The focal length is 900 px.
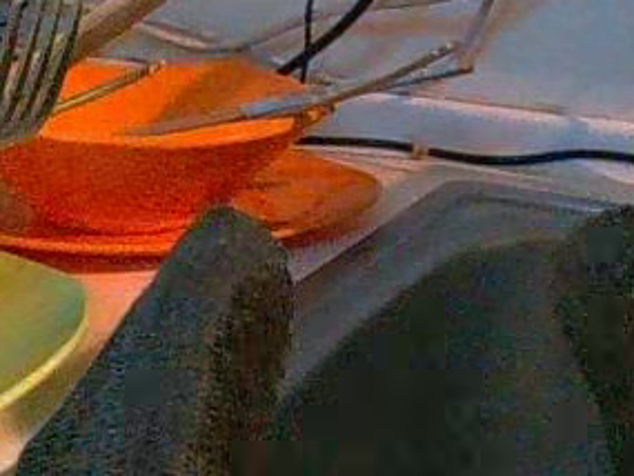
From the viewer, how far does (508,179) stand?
0.516 metres

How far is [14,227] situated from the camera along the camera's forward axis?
37.9 cm

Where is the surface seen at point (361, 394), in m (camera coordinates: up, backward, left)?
(-0.059, -0.343, -0.017)

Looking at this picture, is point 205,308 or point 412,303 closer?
point 205,308

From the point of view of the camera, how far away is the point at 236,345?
0.263 ft

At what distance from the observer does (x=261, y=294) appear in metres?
0.093

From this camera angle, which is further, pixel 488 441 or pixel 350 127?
pixel 350 127

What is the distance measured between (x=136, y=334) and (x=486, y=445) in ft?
1.266

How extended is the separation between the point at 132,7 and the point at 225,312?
15.4cm

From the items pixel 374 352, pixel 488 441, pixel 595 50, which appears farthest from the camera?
pixel 595 50

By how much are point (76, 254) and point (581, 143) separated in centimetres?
30.4

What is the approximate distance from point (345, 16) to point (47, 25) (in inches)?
12.70

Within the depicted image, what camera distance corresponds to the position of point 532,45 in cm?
52.7

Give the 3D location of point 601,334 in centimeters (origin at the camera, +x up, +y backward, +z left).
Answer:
(-1.0, -9.5, -3.0)

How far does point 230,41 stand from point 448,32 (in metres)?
0.155

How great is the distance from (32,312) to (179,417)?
0.238m

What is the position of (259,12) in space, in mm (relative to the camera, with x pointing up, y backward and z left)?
(151, -597, 39)

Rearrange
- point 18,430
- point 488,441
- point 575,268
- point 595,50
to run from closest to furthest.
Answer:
point 575,268 → point 18,430 → point 488,441 → point 595,50

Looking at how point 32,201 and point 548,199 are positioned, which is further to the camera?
point 548,199

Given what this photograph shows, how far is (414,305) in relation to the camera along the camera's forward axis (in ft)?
1.259

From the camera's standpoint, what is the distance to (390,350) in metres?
0.364

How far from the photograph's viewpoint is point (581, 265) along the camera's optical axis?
10.1cm

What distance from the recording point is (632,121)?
1.699ft
